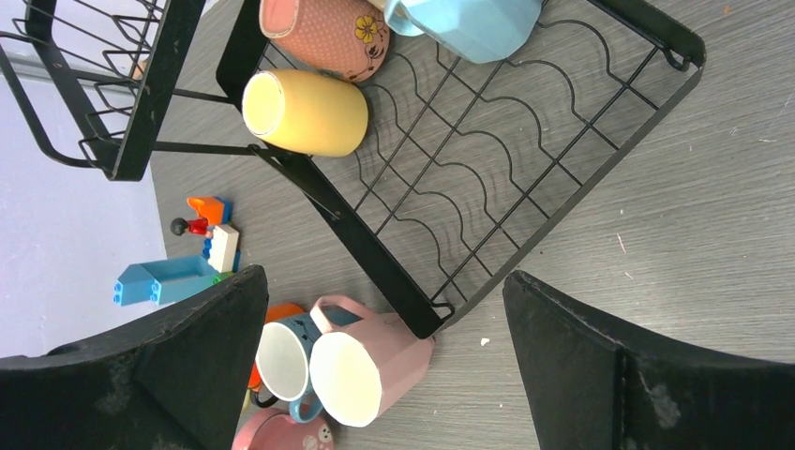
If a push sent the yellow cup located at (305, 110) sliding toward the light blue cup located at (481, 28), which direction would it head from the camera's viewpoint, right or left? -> Right.
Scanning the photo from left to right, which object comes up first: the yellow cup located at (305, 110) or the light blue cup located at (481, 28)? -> The yellow cup.
